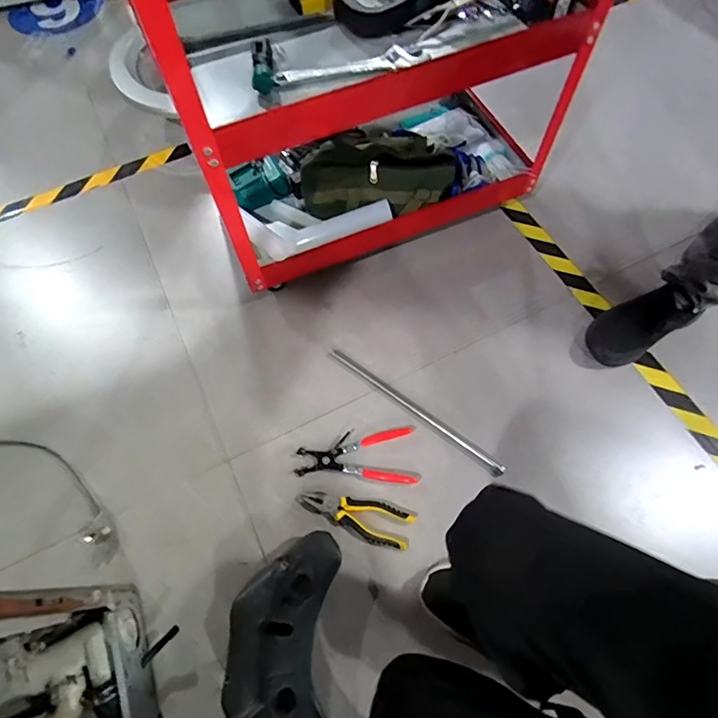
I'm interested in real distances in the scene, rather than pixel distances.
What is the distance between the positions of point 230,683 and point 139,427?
1.414ft

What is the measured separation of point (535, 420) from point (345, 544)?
0.398m

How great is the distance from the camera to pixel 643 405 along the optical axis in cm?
78.0

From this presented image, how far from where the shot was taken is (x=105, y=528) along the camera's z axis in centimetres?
72.8

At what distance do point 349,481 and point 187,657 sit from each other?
0.348 m

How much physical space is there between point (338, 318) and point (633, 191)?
70.3 centimetres

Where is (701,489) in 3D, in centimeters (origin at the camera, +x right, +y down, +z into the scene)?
(54.6, 20.8, 71.4)

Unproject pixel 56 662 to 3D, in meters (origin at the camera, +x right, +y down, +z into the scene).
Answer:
(-0.399, 0.401, 0.592)

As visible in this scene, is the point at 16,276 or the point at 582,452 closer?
the point at 582,452

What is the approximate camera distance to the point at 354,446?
786mm

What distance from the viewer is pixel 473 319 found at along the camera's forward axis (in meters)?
0.876

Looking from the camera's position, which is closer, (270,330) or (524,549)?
(524,549)

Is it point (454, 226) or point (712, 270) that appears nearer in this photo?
point (712, 270)

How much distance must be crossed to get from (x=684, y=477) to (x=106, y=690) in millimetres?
890

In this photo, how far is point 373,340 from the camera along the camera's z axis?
34.28 inches

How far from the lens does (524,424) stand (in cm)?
80.6

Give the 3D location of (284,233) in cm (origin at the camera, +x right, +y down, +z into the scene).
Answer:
(-14.6, -24.8, 88.5)

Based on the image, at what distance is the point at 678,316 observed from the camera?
74.4 centimetres

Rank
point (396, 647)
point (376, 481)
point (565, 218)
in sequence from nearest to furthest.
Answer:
1. point (396, 647)
2. point (376, 481)
3. point (565, 218)

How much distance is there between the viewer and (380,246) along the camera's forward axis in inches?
36.10

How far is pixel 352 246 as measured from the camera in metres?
0.894

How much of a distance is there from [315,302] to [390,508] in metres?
0.415

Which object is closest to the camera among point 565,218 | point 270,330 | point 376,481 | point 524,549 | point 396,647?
point 524,549
